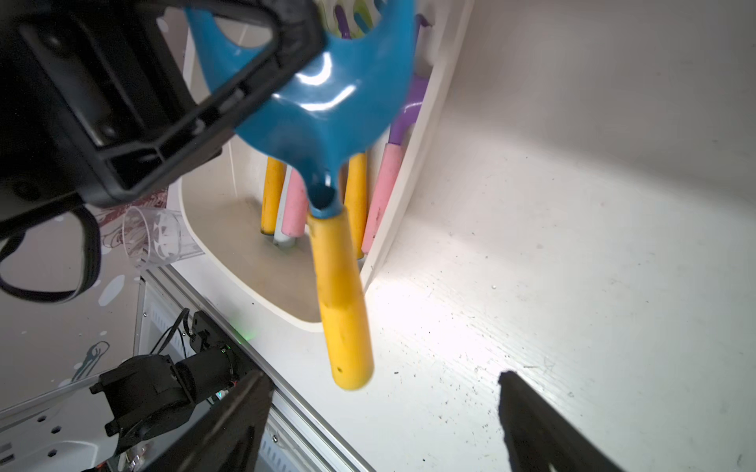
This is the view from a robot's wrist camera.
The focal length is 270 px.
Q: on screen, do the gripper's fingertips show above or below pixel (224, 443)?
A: above
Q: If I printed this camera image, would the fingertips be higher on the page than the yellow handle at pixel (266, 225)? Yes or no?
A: no
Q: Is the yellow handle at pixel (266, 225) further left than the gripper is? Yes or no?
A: yes
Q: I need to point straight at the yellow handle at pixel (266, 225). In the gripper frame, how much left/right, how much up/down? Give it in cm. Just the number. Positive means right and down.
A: (-13.7, 4.7)
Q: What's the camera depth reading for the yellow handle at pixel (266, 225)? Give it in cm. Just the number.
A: 32.3
